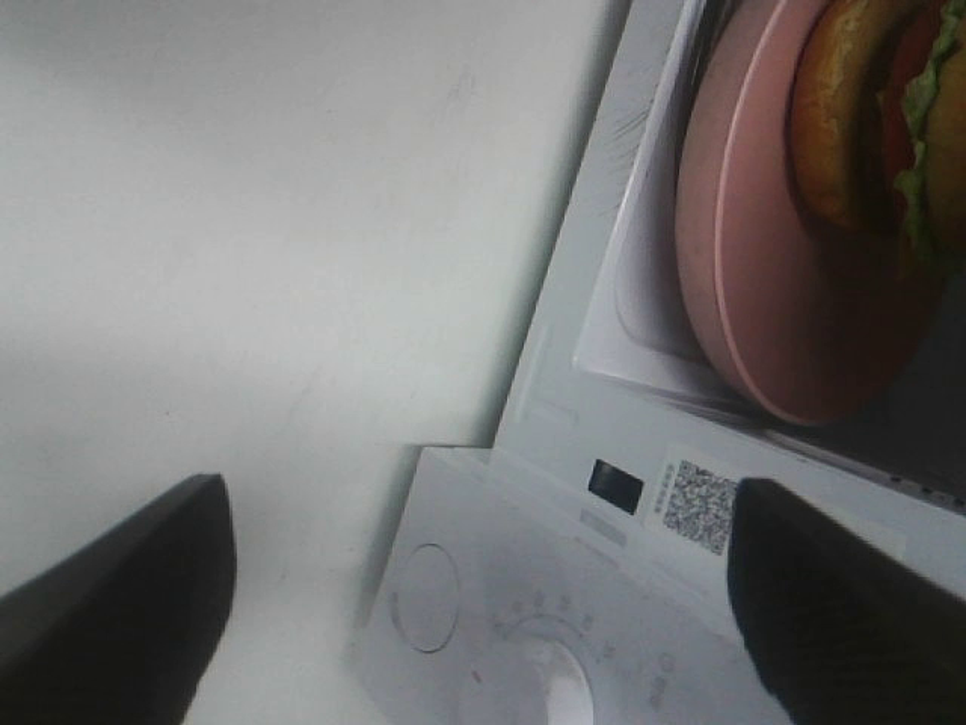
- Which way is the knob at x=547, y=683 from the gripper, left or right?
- right
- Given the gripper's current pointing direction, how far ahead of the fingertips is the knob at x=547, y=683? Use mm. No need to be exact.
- around 62 mm
